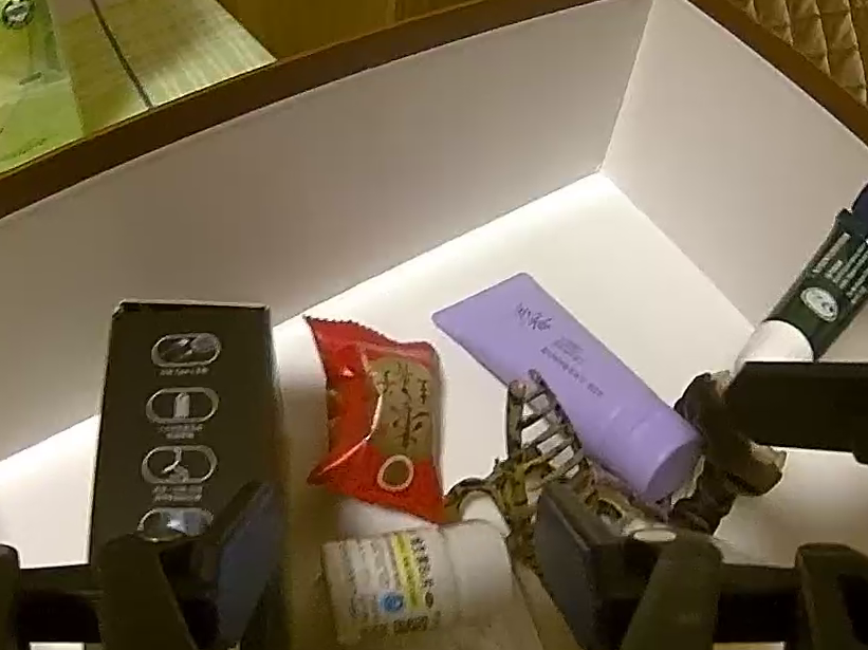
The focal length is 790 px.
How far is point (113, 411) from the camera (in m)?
0.185
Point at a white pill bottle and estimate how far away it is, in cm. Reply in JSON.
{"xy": [416, 583], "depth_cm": 20.0}
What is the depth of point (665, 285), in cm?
32.4
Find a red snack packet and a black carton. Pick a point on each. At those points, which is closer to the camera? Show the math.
Red snack packet: pixel (379, 420), depth ≈ 24.4 cm
Black carton: pixel (188, 398), depth ≈ 18.9 cm
Compare the depths: 18.9 < 24.4
Answer: black carton
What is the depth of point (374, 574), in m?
0.201
